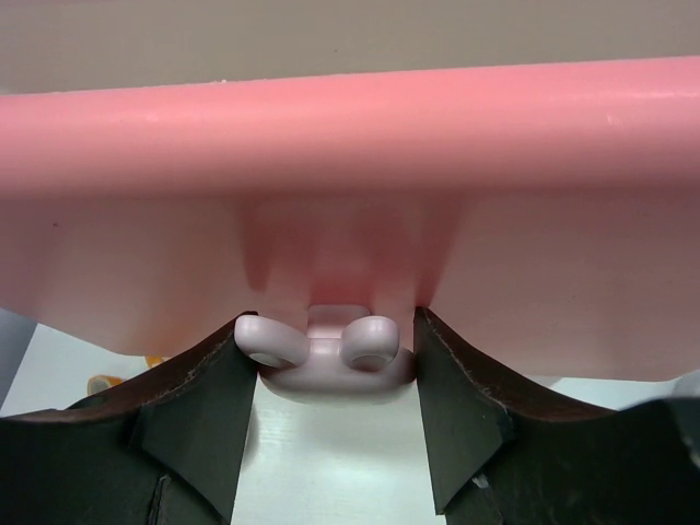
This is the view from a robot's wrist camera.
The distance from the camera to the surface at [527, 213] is 3.6 in.
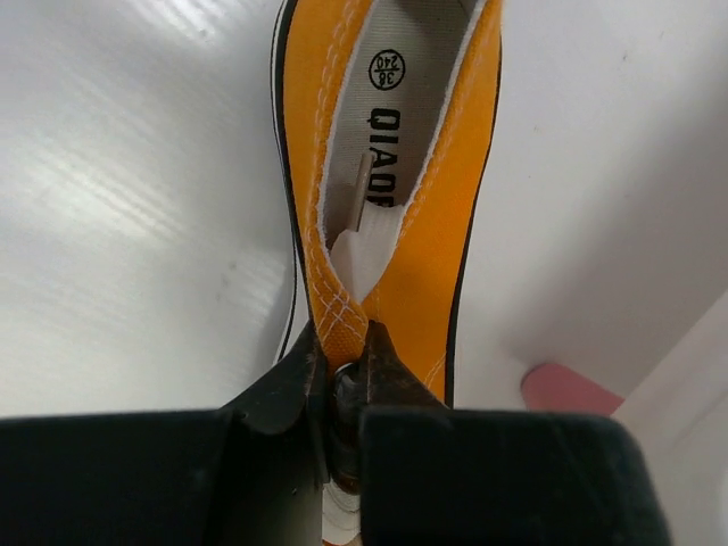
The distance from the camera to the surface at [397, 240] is 5.0 in.
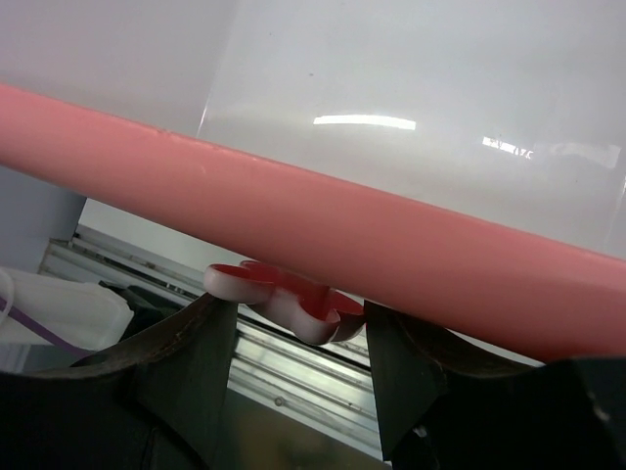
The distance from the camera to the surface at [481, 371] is 2.5 in.
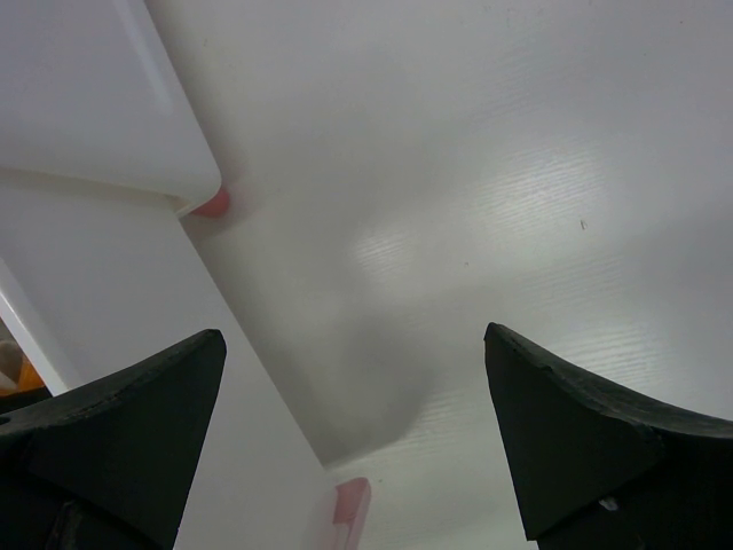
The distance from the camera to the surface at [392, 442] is 15.2 in.
